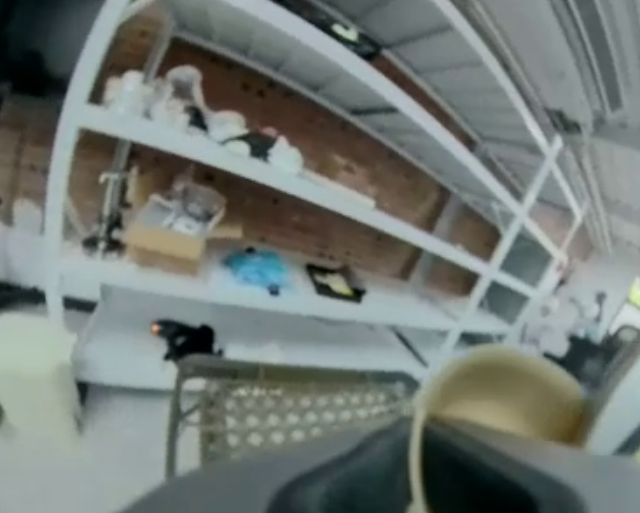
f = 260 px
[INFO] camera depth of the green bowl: Green bowl not found
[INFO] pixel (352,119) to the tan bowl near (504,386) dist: 136 centimeters
